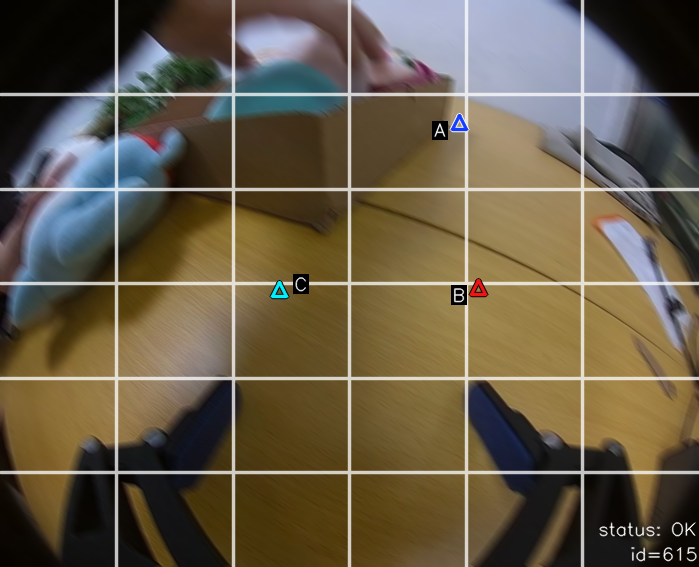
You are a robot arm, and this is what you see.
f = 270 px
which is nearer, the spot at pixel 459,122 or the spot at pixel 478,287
spot at pixel 478,287
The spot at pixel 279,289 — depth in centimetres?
15.3
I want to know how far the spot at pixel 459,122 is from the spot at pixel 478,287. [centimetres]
42.0
